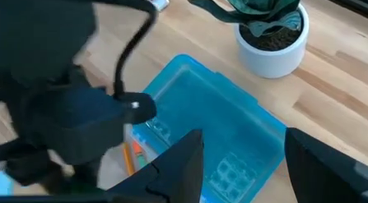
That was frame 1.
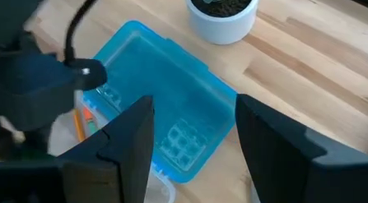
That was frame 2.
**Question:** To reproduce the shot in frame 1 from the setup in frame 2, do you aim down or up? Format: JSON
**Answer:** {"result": "up"}

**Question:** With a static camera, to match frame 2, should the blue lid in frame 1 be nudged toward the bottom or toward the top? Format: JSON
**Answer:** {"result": "toward the top"}

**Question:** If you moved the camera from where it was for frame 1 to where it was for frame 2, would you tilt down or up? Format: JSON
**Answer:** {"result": "down"}

